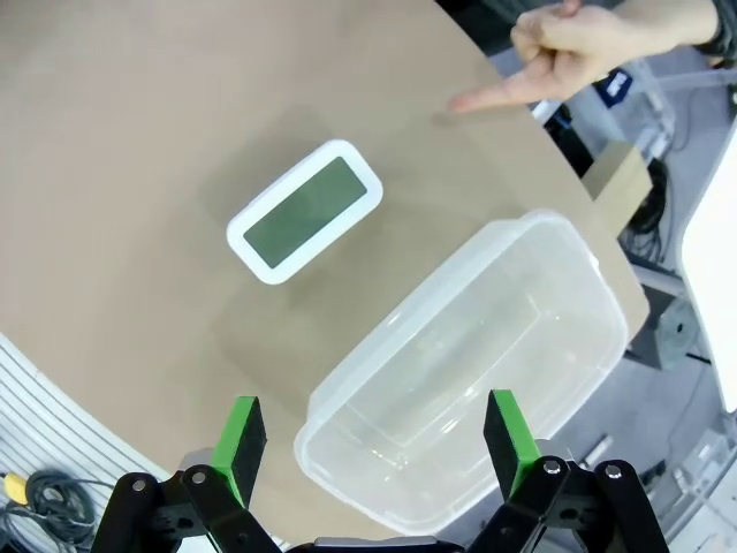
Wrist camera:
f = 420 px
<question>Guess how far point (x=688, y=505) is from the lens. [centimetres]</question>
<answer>206.3 cm</answer>
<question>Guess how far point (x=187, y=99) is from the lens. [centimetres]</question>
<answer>34.4 cm</answer>
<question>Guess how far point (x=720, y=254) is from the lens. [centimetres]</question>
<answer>55.4 cm</answer>
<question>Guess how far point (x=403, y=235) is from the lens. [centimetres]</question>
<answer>42.1 cm</answer>
